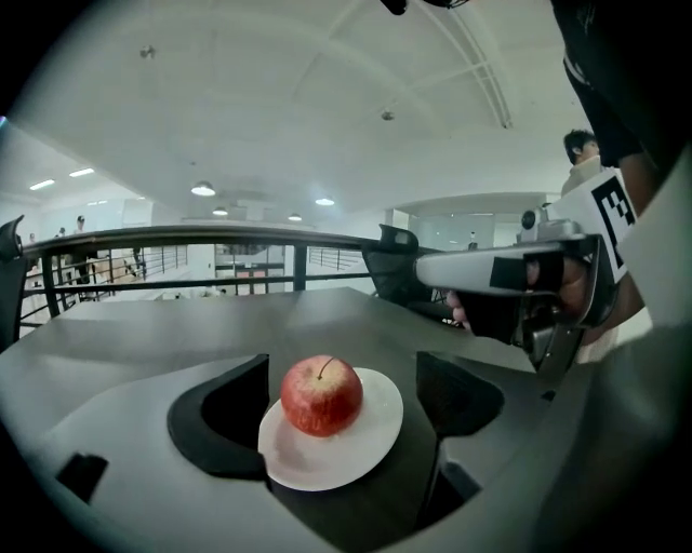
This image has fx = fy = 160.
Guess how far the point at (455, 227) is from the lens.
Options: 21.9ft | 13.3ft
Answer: 13.3ft
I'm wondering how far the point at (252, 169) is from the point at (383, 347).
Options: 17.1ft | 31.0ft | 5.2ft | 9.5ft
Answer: 17.1ft
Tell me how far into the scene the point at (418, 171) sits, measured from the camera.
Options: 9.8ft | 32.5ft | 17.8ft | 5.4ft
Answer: 9.8ft
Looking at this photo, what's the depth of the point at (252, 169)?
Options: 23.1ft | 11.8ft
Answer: 11.8ft
